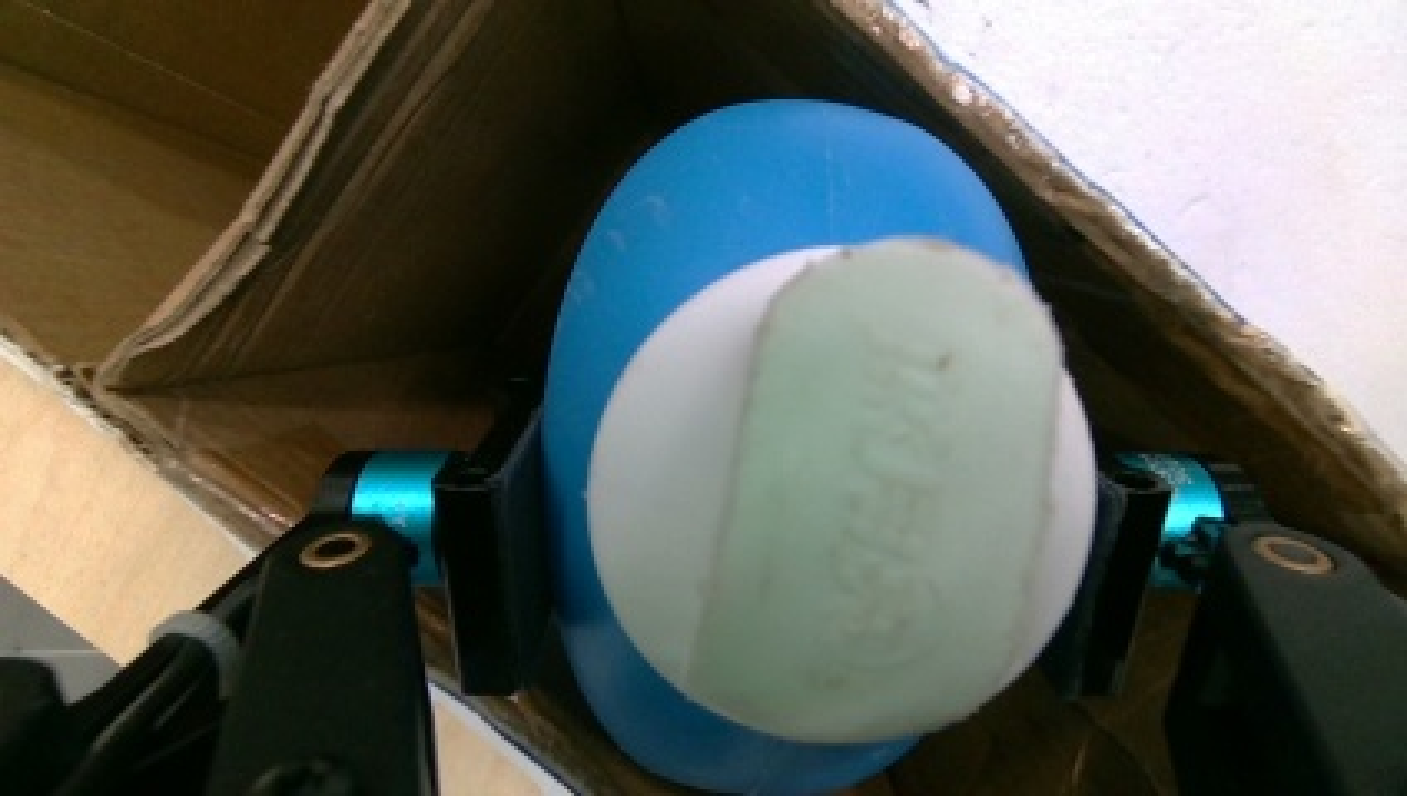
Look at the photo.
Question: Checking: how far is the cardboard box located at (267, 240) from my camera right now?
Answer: 93 mm

